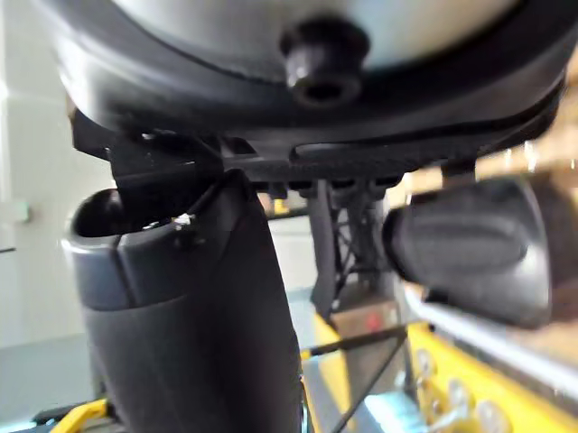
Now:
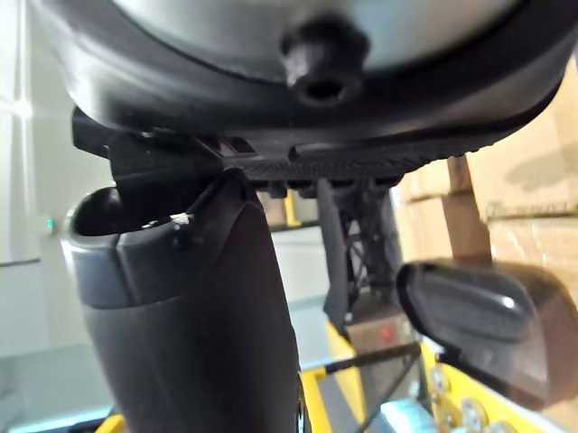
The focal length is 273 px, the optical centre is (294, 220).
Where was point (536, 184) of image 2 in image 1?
hidden
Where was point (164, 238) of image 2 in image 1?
on the gripper
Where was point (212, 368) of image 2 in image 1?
on the gripper
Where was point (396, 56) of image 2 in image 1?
on the gripper
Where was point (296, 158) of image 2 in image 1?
on the gripper
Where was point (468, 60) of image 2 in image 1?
on the gripper
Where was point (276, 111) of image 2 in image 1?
on the gripper
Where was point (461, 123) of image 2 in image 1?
on the gripper
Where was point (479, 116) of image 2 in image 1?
on the gripper
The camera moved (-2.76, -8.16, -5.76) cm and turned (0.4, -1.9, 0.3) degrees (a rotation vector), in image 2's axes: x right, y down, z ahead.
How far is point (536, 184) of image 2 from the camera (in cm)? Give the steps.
Same point in image 1: hidden, so can't triangulate
Depth by eye ≈ 24.5 cm
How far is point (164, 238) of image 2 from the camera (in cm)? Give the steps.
Same point in image 1: it moves with the camera, so can't triangulate
Depth by eye ≈ 5.2 cm
